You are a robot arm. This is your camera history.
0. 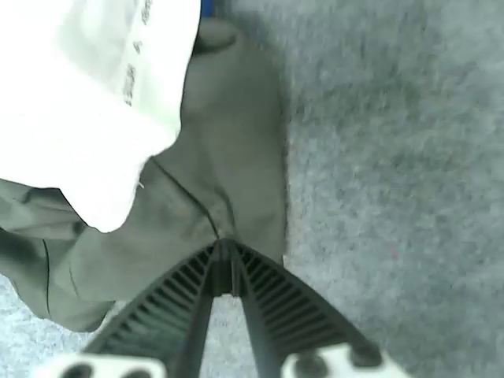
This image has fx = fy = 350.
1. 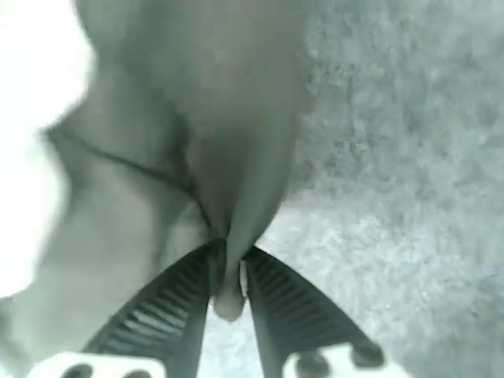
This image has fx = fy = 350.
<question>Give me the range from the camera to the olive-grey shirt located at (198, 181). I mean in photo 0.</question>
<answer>approximately 18.0 cm</answer>
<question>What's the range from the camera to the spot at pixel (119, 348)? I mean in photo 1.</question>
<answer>approximately 8.1 cm</answer>
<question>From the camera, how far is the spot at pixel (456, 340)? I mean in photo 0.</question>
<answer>approximately 22.3 cm</answer>
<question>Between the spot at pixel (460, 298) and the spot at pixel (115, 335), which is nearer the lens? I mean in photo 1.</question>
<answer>the spot at pixel (115, 335)</answer>
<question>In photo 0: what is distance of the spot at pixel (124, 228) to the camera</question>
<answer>approximately 17.4 cm</answer>
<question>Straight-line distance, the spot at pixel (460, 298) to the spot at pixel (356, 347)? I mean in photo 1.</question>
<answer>approximately 9.3 cm</answer>
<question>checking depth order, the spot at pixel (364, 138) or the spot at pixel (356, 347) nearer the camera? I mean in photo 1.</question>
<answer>the spot at pixel (356, 347)</answer>
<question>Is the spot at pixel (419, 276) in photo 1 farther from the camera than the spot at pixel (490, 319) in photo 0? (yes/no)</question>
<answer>no</answer>
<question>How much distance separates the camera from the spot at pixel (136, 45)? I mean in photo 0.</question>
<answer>approximately 14.9 cm</answer>
